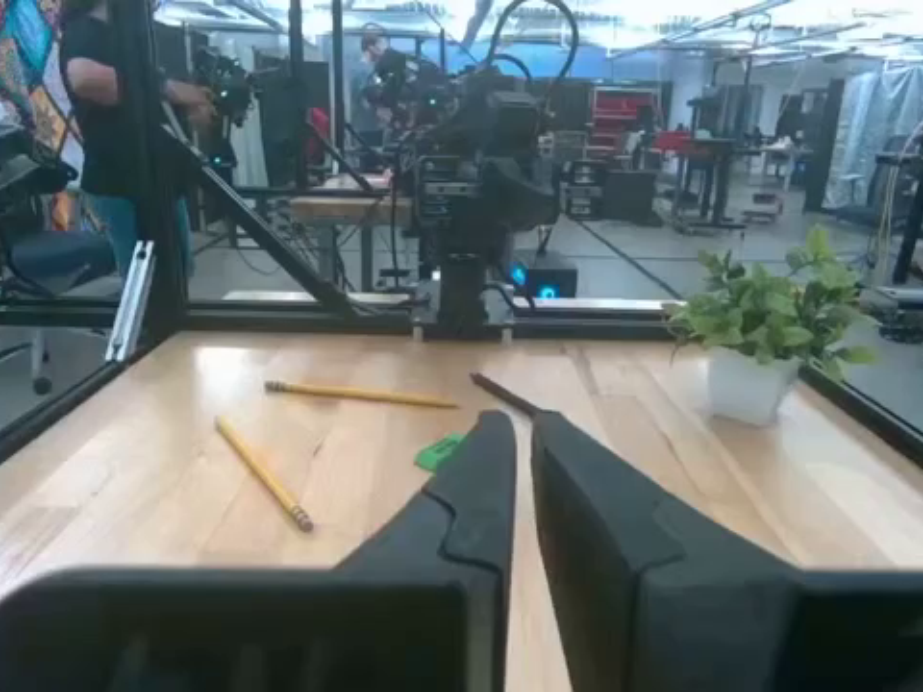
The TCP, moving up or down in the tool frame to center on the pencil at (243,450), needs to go 19cm down.
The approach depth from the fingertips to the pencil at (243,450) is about 33cm.
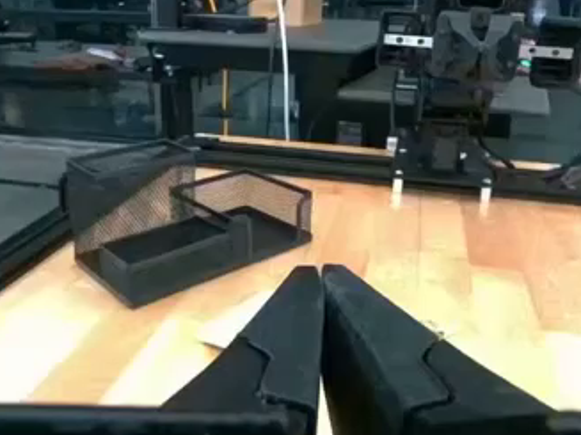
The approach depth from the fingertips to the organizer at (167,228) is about 40cm.
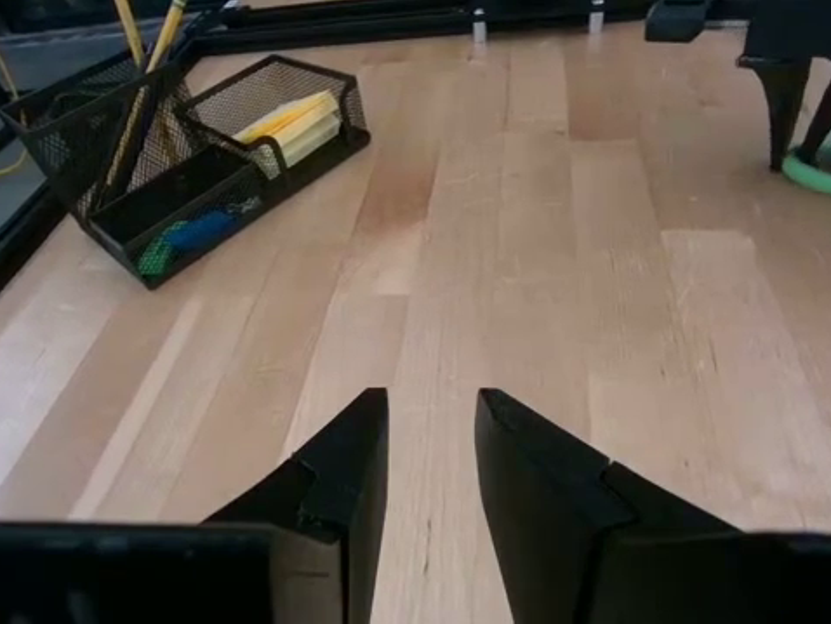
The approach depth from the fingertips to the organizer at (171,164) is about 32cm.
